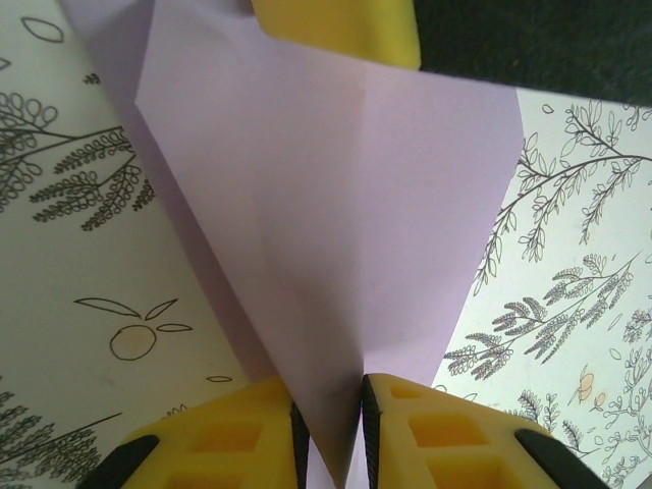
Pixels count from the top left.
On the wrist cam picture, the paper at column 342, row 180 is away from where the fingers aim, vertically, by 0.044 metres up.
By my estimate, the paper at column 342, row 180 is 0.095 metres from the camera.
